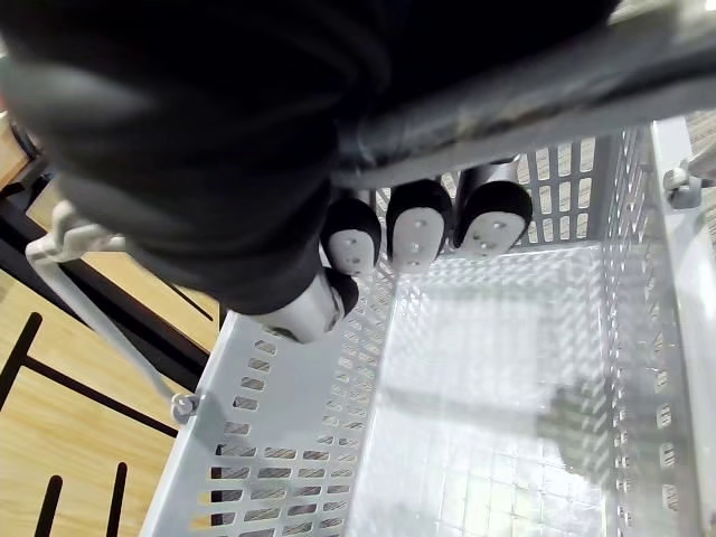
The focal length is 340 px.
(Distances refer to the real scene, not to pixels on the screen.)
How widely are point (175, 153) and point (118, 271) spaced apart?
2.526 ft

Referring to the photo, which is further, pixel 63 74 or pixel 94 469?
pixel 94 469

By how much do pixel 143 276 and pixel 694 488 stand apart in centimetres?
86.2

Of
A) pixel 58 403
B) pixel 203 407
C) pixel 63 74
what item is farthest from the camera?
pixel 58 403

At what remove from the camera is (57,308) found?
1.647 ft

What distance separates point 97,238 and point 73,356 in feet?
1.733

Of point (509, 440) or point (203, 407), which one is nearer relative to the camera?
point (203, 407)

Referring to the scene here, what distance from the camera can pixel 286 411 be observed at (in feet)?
0.802

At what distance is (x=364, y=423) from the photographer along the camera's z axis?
0.330 metres

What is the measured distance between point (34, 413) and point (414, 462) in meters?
0.453

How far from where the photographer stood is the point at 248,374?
0.220 metres

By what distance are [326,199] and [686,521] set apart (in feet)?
0.502

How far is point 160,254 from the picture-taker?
6.3 centimetres

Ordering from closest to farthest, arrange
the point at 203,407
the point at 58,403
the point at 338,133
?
the point at 338,133
the point at 203,407
the point at 58,403

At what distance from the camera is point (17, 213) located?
0.503 meters

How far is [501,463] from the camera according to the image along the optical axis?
0.275 meters

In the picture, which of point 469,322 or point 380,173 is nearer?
point 380,173

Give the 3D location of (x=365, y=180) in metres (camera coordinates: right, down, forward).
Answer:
(0.003, -0.022, 0.073)

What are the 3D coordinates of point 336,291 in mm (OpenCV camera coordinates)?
(-4, 3, 107)

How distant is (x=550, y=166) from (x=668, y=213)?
181mm

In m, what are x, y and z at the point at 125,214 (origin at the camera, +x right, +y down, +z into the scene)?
(-0.036, -0.011, 0.054)

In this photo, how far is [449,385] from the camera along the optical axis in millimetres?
316

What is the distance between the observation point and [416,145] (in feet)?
0.205
